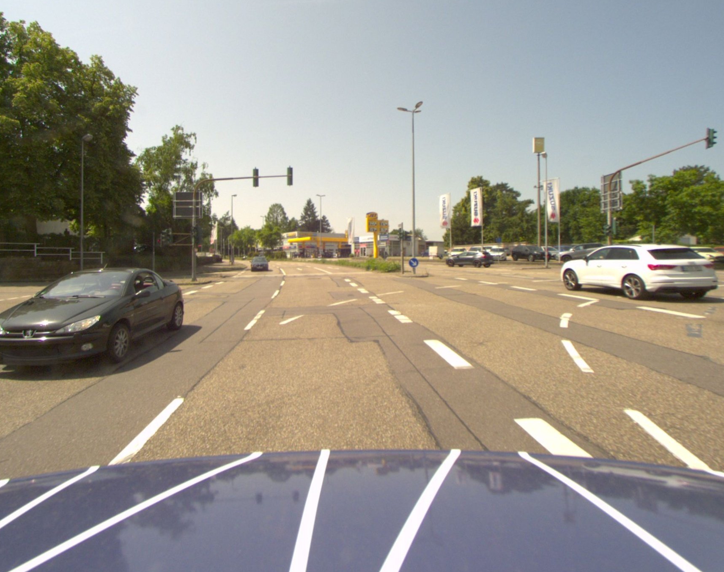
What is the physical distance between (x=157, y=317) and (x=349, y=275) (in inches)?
824

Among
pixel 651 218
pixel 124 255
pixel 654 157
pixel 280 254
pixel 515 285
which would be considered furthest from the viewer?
pixel 280 254

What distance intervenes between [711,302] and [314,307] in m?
10.7

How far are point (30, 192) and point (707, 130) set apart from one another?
3976cm

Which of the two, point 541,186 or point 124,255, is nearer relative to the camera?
point 124,255

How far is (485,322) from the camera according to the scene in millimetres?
8947

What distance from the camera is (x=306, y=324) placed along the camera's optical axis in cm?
914

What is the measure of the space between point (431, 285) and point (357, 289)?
12.1 feet

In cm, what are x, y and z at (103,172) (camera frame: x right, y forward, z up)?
(-2000, 2720, 869)

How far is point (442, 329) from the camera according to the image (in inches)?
326

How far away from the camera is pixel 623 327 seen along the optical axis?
8257mm

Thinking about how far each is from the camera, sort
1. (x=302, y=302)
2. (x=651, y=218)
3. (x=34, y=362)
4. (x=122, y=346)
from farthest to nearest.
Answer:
(x=651, y=218) > (x=302, y=302) > (x=122, y=346) > (x=34, y=362)

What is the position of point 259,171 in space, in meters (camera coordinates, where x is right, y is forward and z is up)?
(-6.58, 23.08, 7.19)

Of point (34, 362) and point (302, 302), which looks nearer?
point (34, 362)

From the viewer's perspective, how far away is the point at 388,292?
1558 cm

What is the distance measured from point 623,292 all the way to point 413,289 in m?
6.97

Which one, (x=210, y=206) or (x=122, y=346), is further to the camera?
(x=210, y=206)

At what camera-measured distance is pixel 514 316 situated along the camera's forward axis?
9764mm

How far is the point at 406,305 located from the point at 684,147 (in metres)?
18.8

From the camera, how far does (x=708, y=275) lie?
1013 cm

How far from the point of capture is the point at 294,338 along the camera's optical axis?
25.0ft

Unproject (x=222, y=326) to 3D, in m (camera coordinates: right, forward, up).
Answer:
(-3.40, 9.03, -0.95)

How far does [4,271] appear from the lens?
22.6m
